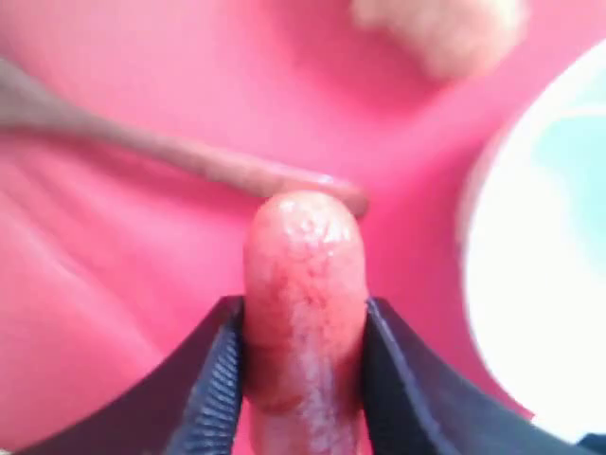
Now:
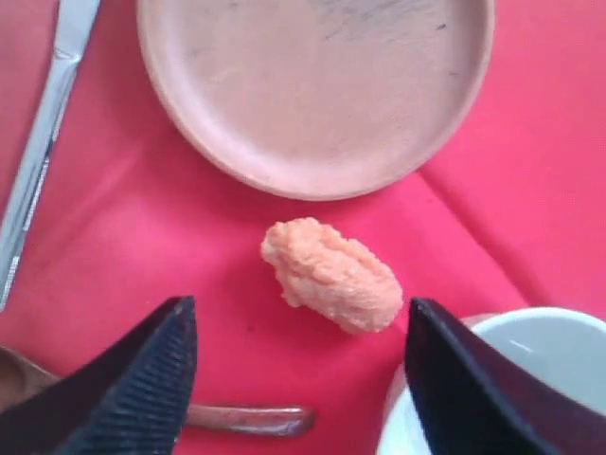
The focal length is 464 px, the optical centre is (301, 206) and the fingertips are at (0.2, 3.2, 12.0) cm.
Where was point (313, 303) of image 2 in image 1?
[401, 9]
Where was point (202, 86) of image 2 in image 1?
out of view
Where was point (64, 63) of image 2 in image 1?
out of view
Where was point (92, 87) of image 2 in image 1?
out of view
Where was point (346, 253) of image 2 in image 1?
out of view
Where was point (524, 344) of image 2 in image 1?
out of view
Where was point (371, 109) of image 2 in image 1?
out of view
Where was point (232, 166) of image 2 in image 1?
out of view
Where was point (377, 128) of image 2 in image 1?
out of view
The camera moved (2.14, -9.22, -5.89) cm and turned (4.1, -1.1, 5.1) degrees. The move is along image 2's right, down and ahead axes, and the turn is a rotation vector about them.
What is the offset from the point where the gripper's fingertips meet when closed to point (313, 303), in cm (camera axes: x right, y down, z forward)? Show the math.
Match in image 1: (401, 9)
Lens distortion: small
Without the rotation = (401, 9) rotated by (-4.1, 1.1, -5.1) degrees = (391, 38)
Shift in y = 38 - 303 = -265 px
Pixels from centre = 38 - 206 = -168 px
Depth = (focal length * move down - pixels from centre * move ahead) / shift = (464 * (-9.22) - (-168) * (-5.89)) / (-265) = (-4278.08 - 989.52) / (-265) = -5267.6 / (-265) = 19.9 cm
Right of the camera = (x - centre x) * depth / focal length = (313 - 301) * 19.9 / 464 = 0.5 cm
Down from the camera = (y - centre y) * depth / focal length = (303 - 206) * 19.9 / 464 = 4.2 cm
From the fingertips = (right, down, depth) - fingertips = (0.5, 4.2, 19.9) - (0.2, 3.2, 12.0) = (0.3, 1.0, 7.9) cm
Between the fingers? no
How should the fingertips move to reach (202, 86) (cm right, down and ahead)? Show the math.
Match in image 1: out of view, so can't triangulate
Depth ≈ 19.3 cm
Right of the camera = (x - centre x) * depth / focal length = (202 - 301) * 19.3 / 464 = -4.1 cm
Down from the camera = (y - centre y) * depth / focal length = (86 - 206) * 19.3 / 464 = -5.0 cm
From the fingertips = (right, down, depth) - fingertips = (-4.1, -5.0, 19.3) - (0.2, 3.2, 12.0) = (-4.3, -8.2, 7.3) cm
Between the fingers? no
